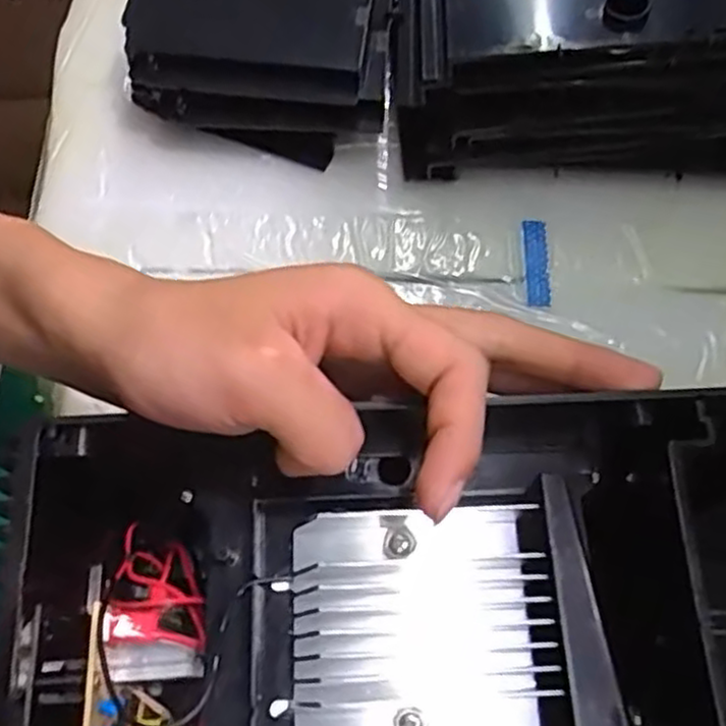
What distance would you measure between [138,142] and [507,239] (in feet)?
0.676

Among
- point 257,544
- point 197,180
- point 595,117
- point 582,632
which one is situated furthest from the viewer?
point 197,180

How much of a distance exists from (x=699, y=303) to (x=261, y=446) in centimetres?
25.3

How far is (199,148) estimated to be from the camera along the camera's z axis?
1.347ft

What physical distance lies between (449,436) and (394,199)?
234 mm

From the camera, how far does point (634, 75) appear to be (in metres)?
0.342

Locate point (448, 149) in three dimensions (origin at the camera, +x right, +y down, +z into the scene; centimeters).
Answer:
(4.3, -10.7, 37.6)

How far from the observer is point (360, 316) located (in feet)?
0.668

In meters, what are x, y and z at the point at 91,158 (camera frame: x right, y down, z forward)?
(-0.144, -0.109, 0.401)

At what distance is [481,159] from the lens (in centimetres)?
38.2

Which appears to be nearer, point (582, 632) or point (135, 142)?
point (582, 632)

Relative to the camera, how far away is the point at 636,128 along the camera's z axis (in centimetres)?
36.5

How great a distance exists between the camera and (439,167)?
0.382 m

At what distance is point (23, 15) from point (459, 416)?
713mm

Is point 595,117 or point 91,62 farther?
point 91,62

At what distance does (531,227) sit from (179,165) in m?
0.189

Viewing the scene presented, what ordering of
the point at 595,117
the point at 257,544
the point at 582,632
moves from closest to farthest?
the point at 582,632 < the point at 257,544 < the point at 595,117

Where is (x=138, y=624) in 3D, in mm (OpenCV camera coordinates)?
(-67, 78, 224)

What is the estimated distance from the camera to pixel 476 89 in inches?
13.95

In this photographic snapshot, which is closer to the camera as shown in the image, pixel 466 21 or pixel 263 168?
pixel 466 21

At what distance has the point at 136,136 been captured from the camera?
0.412m

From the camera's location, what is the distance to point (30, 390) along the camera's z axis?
14.26 inches

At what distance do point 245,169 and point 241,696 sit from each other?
0.273m
